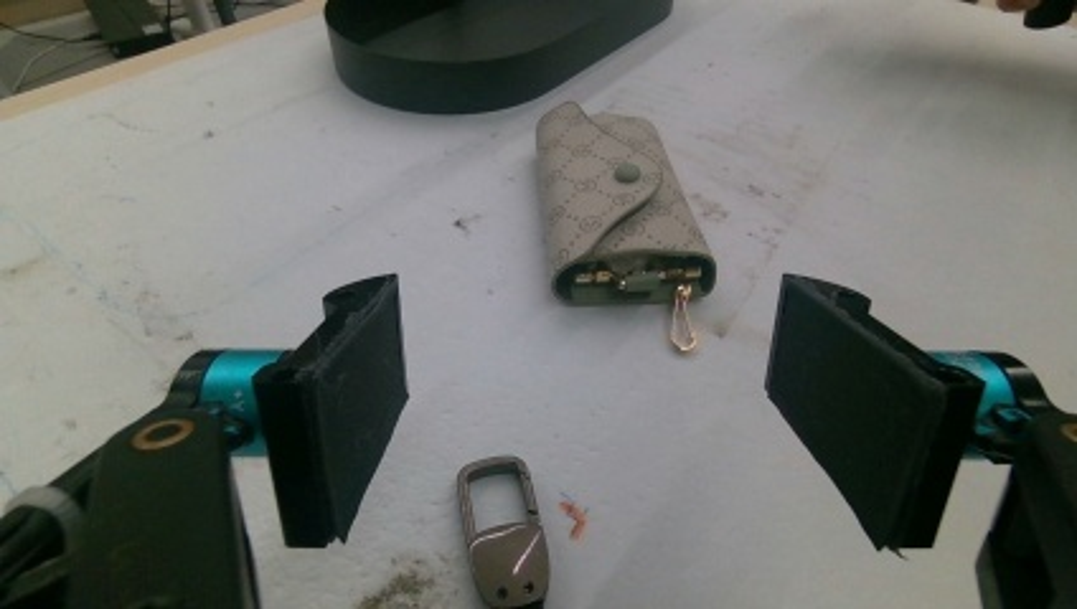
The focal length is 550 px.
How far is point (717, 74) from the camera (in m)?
0.36
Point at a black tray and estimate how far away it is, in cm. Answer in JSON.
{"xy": [481, 44], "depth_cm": 37.2}
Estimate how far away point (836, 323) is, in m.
0.09
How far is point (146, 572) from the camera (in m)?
0.05
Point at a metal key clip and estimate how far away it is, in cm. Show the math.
Position in the image: (506, 549)
Endpoints: (466, 541), (540, 526)
Span in the image = √((540 − 466)² + (541 − 526)²) = 76 px
Actual span ≈ 2.1 cm
Depth = focal length × actual span ÷ span in the image = 550 × 2.1 ÷ 76 = 15.2 cm
